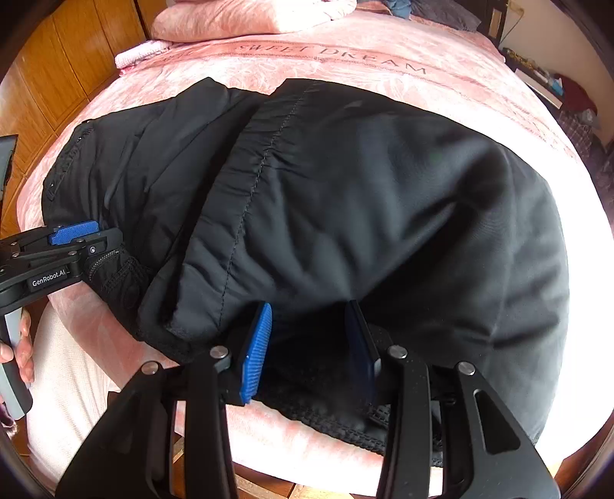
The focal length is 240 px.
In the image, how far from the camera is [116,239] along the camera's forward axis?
142mm

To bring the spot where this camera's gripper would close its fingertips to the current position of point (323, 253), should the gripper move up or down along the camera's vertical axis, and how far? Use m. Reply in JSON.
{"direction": "up", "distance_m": 0.036}

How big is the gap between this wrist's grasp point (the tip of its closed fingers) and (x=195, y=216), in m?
0.095

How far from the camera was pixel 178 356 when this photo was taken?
0.105 meters

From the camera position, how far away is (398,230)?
0.112 metres

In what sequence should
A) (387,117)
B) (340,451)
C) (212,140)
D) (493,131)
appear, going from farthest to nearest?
(493,131) → (212,140) → (387,117) → (340,451)

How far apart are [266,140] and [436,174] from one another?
0.321 ft

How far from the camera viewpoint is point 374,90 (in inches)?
9.84

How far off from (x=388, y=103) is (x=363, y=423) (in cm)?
19.1

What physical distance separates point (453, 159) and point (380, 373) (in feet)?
0.397

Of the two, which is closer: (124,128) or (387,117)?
(387,117)

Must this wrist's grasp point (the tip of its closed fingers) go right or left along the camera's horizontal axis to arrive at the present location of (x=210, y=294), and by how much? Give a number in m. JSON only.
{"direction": "left", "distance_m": 0.049}

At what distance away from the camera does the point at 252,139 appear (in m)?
0.124

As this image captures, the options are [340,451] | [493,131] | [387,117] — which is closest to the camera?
[340,451]

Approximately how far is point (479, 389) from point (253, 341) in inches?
3.22

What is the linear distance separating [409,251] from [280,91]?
139 mm

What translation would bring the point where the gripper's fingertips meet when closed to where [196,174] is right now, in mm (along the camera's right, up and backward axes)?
(-81, 92, -19)

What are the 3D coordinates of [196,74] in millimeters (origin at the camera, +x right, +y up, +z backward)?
(-214, 338, -313)

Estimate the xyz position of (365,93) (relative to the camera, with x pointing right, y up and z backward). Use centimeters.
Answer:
(3.9, 11.1, -13.5)

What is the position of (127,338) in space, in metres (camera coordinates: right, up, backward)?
(-0.129, -0.061, -0.122)

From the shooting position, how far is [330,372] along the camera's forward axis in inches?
4.02

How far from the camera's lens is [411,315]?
0.107m

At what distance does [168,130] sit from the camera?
0.168 metres

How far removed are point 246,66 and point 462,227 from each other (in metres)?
0.412

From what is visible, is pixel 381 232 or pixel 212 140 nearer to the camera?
pixel 381 232

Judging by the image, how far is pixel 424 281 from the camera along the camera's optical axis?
0.107 meters
